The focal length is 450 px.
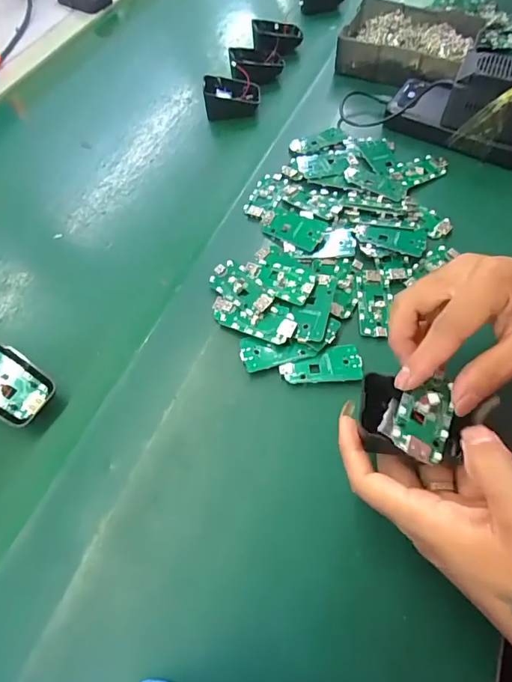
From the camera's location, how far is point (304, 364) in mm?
361

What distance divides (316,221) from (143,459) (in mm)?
255

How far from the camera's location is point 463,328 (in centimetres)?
26.3

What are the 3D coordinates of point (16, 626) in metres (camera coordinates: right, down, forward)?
(-0.142, 0.168, 0.280)

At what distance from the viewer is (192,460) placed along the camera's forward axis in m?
0.341

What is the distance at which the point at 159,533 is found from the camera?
0.321 m

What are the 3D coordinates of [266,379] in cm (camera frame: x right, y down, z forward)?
(0.8, 2.8, 35.7)

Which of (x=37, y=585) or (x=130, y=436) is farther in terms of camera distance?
(x=130, y=436)

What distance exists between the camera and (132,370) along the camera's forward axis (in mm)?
369

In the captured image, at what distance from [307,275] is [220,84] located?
12.06 inches

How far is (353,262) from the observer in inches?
15.91

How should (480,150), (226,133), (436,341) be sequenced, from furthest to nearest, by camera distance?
(226,133)
(480,150)
(436,341)

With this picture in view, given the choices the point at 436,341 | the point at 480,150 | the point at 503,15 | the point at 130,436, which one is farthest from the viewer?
the point at 503,15

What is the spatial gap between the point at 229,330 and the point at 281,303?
1.94 inches

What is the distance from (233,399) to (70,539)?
144mm

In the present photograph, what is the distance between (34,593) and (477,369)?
0.306m

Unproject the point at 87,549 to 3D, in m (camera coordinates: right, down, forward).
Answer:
(-0.110, 0.134, 0.305)

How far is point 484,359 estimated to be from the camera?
0.276 metres

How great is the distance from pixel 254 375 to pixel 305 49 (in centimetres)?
52.5

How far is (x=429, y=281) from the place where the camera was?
0.289 metres

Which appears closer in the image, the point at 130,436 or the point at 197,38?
the point at 130,436

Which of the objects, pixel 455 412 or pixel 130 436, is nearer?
pixel 455 412

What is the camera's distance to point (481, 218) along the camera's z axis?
43.5cm
